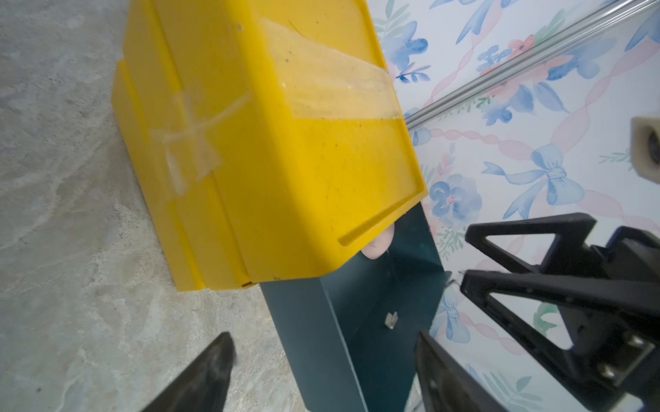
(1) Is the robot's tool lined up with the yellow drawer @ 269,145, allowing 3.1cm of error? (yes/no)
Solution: no
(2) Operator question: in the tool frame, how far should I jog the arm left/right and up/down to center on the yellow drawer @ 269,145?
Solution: left 2.7cm, then up 6.4cm
